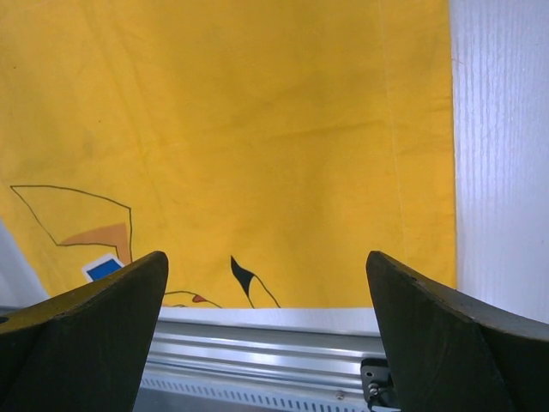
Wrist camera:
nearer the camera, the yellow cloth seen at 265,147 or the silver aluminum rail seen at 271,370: yellow cloth
